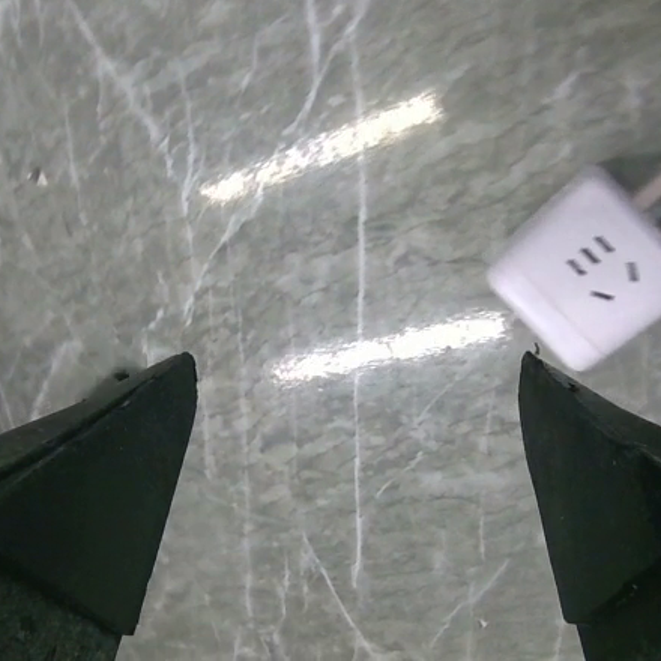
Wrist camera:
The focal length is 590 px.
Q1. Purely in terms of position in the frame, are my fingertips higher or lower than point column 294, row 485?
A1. Higher.

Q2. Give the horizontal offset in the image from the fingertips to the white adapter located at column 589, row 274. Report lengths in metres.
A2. right 0.084

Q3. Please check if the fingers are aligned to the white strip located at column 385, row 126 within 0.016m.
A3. No.

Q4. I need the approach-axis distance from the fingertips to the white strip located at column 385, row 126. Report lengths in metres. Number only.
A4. 0.163

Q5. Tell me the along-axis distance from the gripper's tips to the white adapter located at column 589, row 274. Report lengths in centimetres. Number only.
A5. 6.5

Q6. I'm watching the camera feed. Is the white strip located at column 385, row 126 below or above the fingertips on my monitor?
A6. Above.

